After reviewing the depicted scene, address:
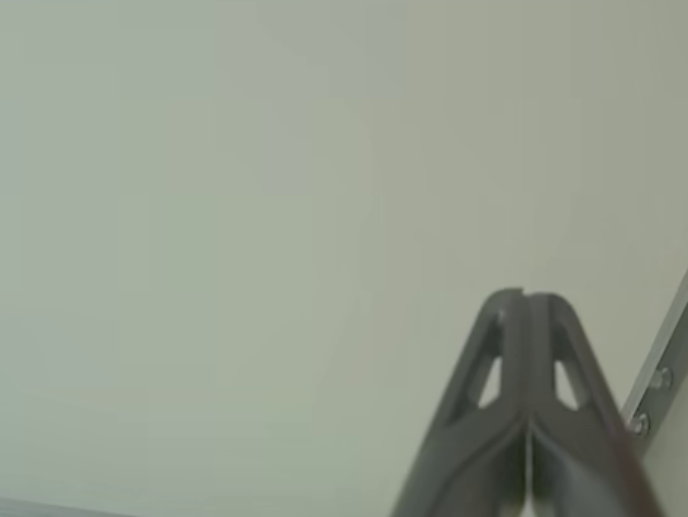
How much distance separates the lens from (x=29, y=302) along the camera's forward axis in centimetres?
97.8

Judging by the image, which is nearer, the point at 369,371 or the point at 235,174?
the point at 235,174

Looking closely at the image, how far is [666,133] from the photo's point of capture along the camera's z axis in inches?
31.53

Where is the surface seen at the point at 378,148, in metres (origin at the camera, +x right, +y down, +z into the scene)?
(0.040, -0.124, 0.845)

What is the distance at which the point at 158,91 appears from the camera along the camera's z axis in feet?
2.751

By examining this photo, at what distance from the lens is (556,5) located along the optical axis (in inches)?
29.57

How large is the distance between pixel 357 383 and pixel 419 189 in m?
0.292

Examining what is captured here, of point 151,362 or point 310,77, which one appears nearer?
point 310,77

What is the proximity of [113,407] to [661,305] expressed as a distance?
731mm

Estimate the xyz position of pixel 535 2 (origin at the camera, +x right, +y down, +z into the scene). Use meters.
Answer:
(0.199, -0.270, 0.752)

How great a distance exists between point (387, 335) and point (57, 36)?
493mm

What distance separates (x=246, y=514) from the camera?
44.25 inches

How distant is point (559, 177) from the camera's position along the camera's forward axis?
840 mm

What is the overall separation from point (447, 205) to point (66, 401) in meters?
0.562

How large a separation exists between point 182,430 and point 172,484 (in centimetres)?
10.0

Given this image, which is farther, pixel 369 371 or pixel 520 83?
pixel 369 371

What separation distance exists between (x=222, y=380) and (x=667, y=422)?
0.622 metres

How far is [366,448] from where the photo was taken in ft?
3.452

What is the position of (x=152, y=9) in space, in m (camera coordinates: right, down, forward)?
(-0.189, -0.252, 0.800)

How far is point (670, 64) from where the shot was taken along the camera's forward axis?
764 millimetres

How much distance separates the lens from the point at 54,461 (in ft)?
3.593
